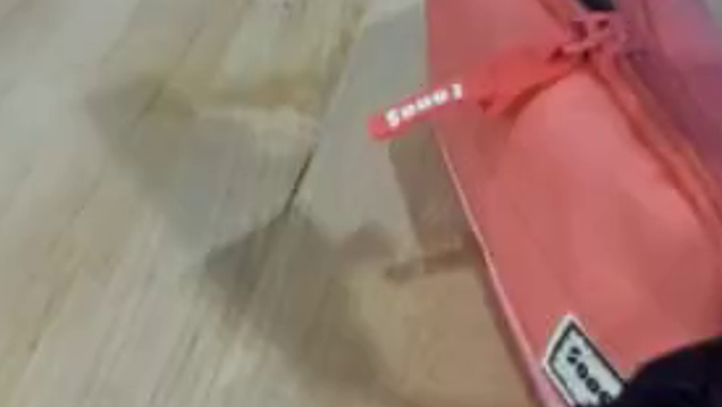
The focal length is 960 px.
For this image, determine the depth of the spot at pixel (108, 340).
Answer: 30.5 cm.
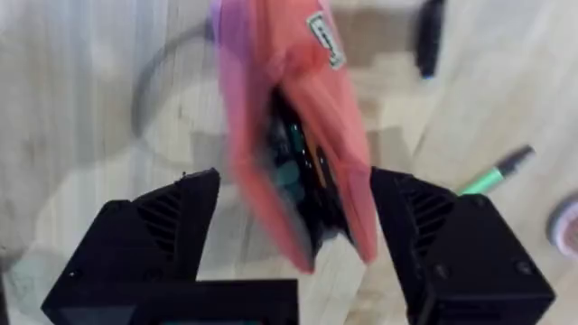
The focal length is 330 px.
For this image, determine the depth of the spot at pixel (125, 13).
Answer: 24.6 cm.
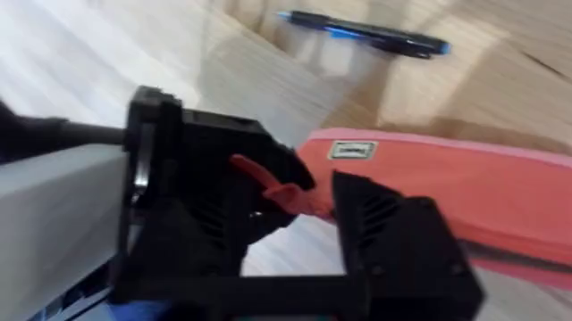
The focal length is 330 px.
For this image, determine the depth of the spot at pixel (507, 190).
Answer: 19.5 cm.
